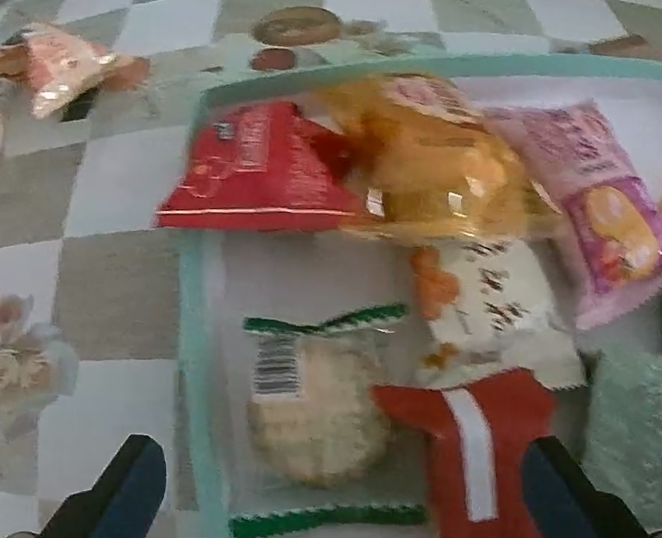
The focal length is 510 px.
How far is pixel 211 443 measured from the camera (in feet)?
0.538

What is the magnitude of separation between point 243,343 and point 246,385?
0.017 metres

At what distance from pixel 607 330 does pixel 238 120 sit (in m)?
0.174

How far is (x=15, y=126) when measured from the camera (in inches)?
10.28

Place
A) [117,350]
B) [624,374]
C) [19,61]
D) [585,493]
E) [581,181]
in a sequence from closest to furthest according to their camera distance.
[585,493] → [624,374] → [581,181] → [117,350] → [19,61]

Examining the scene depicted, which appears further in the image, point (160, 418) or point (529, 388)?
point (160, 418)

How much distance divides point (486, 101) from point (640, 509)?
0.654ft

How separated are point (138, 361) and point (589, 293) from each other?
182 millimetres

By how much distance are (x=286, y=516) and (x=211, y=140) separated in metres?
0.140

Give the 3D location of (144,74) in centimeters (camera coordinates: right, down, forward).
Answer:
(-10.9, -11.5, 26.8)

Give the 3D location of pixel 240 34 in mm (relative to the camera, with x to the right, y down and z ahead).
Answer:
(-54, -141, 276)

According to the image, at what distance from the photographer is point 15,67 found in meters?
0.252

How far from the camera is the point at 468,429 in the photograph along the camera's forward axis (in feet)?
0.468

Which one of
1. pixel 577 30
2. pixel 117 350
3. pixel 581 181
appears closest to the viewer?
pixel 581 181

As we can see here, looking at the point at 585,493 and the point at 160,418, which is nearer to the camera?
the point at 585,493

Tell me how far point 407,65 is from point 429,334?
126mm

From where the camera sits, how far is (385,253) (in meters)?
0.209

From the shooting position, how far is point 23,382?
19.6cm

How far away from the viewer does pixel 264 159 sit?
177 millimetres

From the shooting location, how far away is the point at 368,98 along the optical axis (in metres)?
0.185

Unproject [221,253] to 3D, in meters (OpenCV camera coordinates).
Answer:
(-0.046, -0.007, 0.212)

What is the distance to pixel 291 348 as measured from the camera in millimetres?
173
